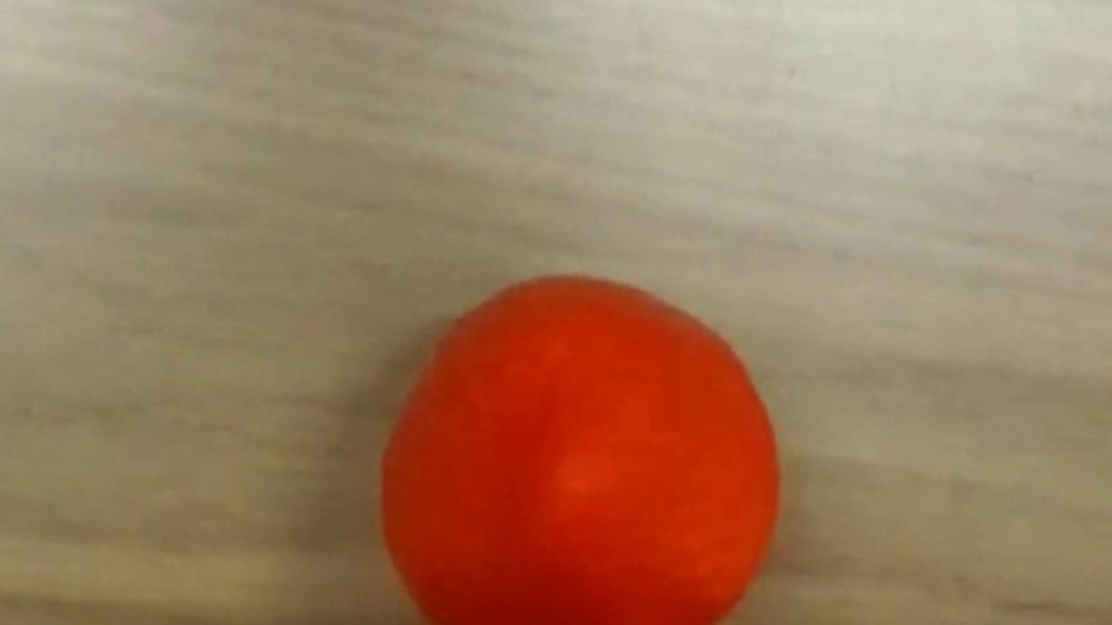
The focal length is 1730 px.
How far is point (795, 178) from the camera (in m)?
0.213
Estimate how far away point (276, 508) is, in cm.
21.2
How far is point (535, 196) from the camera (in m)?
0.210
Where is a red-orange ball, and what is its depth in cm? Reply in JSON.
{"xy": [585, 446], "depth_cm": 16.6}
